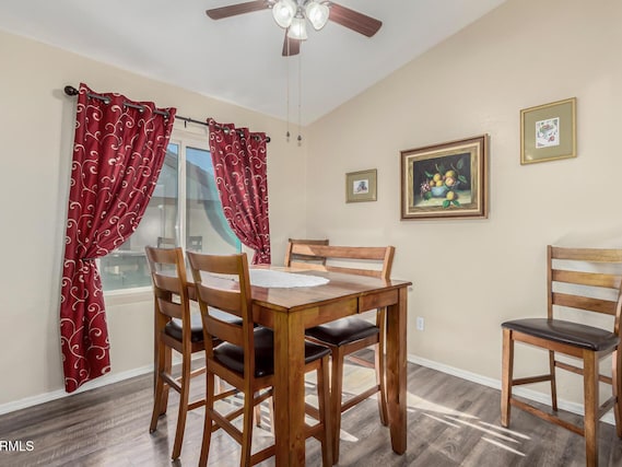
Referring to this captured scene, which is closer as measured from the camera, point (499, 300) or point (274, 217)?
point (499, 300)

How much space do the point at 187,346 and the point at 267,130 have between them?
8.39ft

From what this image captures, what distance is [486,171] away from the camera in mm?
2609

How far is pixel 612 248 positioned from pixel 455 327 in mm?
1176

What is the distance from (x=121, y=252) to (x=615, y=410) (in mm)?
3394

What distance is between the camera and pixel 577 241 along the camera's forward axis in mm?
2236

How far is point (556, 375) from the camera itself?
2333 mm

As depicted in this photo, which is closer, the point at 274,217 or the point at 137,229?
the point at 137,229

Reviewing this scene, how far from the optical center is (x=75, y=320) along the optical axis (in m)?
2.29

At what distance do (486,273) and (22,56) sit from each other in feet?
11.5

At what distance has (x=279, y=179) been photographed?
3743mm

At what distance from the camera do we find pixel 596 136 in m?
2.17

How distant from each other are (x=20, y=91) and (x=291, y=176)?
7.75 feet

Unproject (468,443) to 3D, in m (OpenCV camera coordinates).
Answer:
(0.86, 1.15, 1.91)

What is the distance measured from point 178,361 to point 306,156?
2.50 m

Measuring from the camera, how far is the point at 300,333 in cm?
134

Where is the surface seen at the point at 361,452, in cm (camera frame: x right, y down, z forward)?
(26, 115, 183)

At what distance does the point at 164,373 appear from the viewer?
76.1 inches

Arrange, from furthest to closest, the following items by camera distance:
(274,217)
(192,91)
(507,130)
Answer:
(274,217) > (192,91) > (507,130)

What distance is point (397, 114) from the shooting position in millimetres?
3162

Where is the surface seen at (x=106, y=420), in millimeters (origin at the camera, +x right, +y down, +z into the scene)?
(-1248, 1140, 2097)

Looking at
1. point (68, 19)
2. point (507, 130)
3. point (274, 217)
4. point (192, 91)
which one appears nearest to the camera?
point (68, 19)

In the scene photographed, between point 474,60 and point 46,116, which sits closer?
point 46,116
